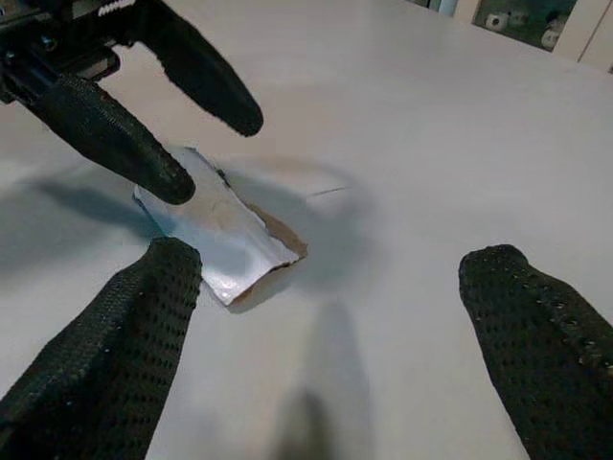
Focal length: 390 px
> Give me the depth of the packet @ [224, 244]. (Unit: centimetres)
18.1
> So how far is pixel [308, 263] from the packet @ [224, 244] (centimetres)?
4.0
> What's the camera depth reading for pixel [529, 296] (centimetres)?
7.3
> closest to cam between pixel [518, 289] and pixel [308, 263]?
pixel [518, 289]
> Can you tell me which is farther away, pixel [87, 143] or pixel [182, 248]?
pixel [87, 143]
